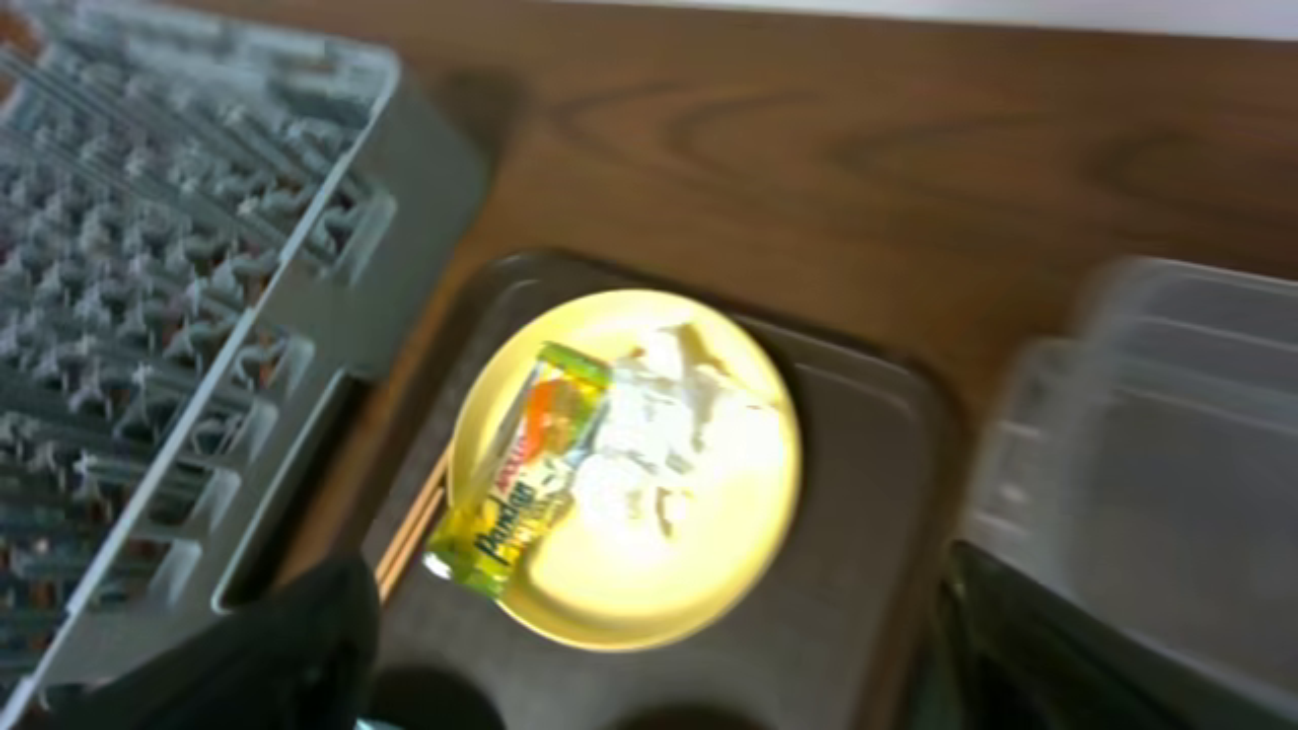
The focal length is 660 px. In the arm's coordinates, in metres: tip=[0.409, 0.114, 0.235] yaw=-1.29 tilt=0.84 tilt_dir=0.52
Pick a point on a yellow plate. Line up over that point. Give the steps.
Yellow plate: pixel (605, 599)
Going straight down, the gripper lands at: (774, 620)
Error right in the image ≈ -0.084 m
Error up in the image ≈ 0.010 m
Image right, in the arm's axes = (cos(yaw), sin(yaw)) = (cos(-1.29), sin(-1.29)) = (0.277, -0.961)
Image up, in the arm's axes = (-sin(yaw), cos(yaw)) = (0.961, 0.277)
Move = error right · image right + error up · image up = -0.084 · (0.277, -0.961) + 0.010 · (0.961, 0.277) = (-0.014, 0.083) m
Target = tip + move = (0.409, 0.114) + (-0.014, 0.083) = (0.395, 0.197) m
Distance to move = √((-0.014)² + 0.083²) = 0.084 m
Lined up already (within 0.02 m)? 0.084 ≥ 0.02, so no
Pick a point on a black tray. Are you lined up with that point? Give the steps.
Black tray: pixel (796, 666)
Going straight down, the gripper lands at: (774, 620)
Error right in the image ≈ 0.009 m
Error up in the image ≈ -0.019 m
Image right, in the arm's axes = (cos(yaw), sin(yaw)) = (cos(-1.29), sin(-1.29)) = (0.277, -0.961)
Image up, in the arm's axes = (-sin(yaw), cos(yaw)) = (0.961, 0.277)
Move = error right · image right + error up · image up = 0.009 · (0.277, -0.961) + (-0.019) · (0.961, 0.277) = (-0.016, -0.014) m
Target = tip + move = (0.409, 0.114) + (-0.016, -0.014) = (0.393, 0.100) m
Distance to move = √((-0.016)² + (-0.014)²) = 0.021 m
Lined up (within 0.02 m)? 0.021 ≥ 0.02, so no
